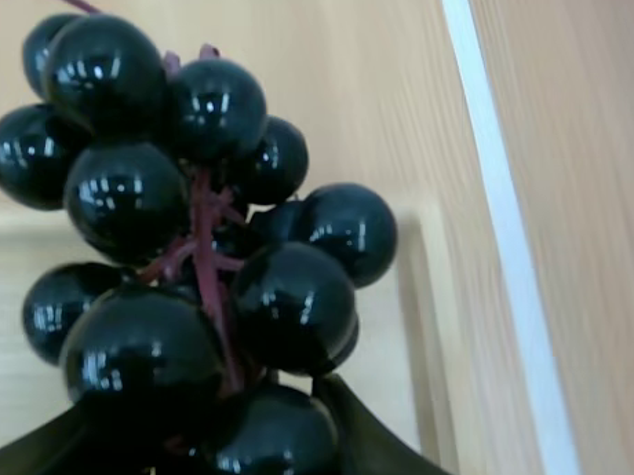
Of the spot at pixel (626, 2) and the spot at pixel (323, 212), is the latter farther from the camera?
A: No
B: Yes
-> A
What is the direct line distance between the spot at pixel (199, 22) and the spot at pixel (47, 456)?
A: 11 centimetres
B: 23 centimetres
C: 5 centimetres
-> B
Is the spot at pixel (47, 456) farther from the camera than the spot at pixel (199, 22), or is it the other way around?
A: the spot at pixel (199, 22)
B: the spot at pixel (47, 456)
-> A
